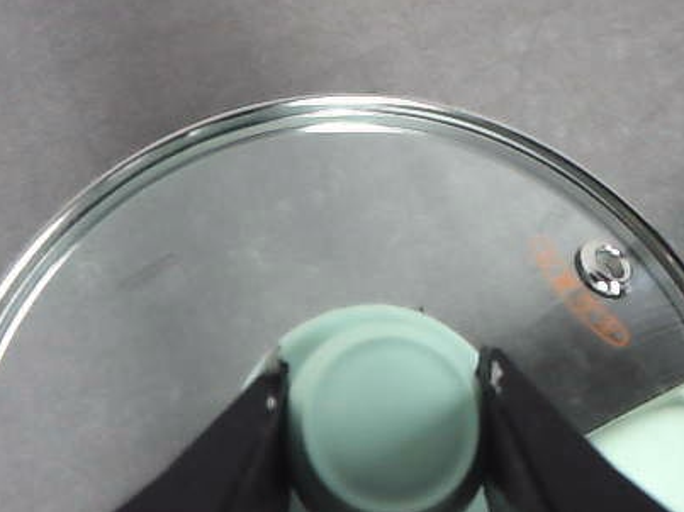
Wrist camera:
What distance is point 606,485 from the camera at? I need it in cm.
approximately 8.2 cm
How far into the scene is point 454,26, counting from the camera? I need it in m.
approximately 0.440 m
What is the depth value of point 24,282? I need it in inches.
approximately 6.2 in
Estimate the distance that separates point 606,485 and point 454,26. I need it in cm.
approximately 39.3 cm
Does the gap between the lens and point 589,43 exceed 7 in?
yes
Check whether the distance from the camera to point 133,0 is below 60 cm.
yes
